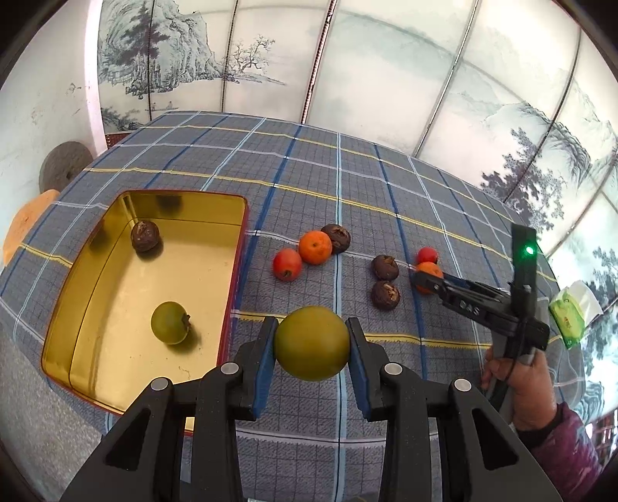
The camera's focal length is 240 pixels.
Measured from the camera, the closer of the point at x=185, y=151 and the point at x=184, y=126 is the point at x=185, y=151.
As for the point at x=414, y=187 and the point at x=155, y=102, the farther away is the point at x=155, y=102.
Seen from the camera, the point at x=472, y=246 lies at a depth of 15.1 in.
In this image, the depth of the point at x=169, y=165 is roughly 13.7 in.
